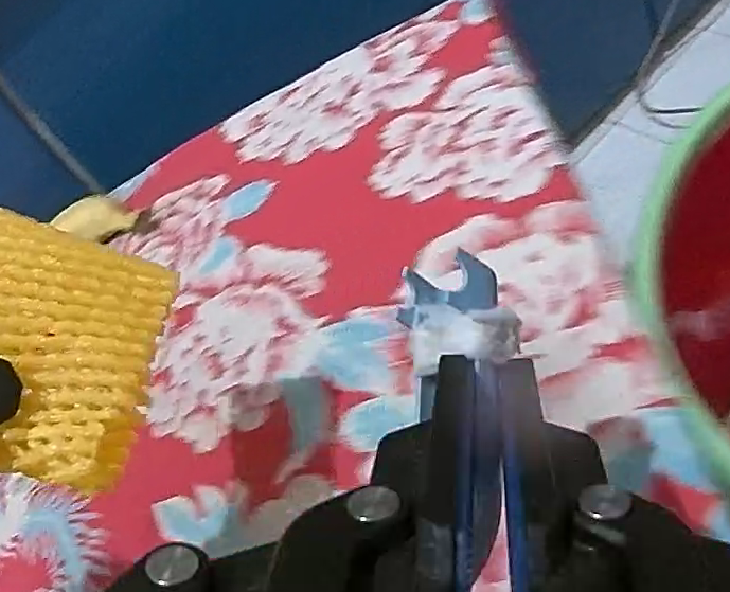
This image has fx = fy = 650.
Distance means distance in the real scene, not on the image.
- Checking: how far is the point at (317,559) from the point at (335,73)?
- About 41.1 cm.
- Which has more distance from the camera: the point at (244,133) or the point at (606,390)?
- The point at (244,133).
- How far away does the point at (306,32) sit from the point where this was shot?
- About 71.7 cm.
